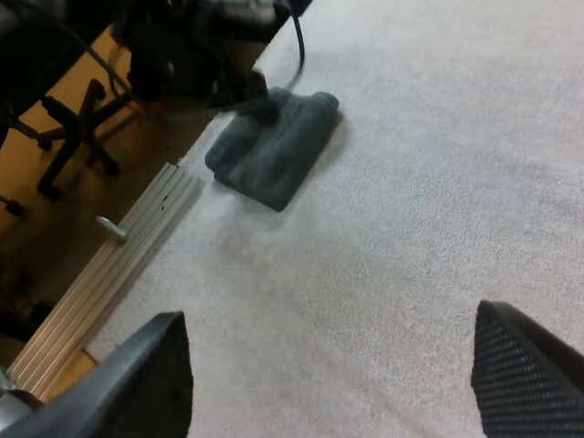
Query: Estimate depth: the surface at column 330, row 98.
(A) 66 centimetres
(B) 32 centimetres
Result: (A) 66 centimetres
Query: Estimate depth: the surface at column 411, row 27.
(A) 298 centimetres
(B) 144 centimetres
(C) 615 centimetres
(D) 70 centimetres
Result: (D) 70 centimetres
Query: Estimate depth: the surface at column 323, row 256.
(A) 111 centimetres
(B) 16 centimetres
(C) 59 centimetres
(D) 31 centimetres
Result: (C) 59 centimetres
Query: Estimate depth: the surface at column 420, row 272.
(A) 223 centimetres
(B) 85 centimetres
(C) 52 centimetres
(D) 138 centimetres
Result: (C) 52 centimetres
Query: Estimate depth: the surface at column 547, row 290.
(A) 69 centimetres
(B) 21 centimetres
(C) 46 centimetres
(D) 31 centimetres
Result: (C) 46 centimetres
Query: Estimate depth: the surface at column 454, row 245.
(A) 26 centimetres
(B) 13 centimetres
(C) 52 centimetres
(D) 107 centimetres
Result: (C) 52 centimetres
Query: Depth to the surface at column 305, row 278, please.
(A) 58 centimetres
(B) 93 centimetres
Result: (A) 58 centimetres
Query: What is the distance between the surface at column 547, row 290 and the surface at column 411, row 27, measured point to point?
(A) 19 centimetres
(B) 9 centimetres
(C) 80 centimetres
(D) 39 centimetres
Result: (D) 39 centimetres
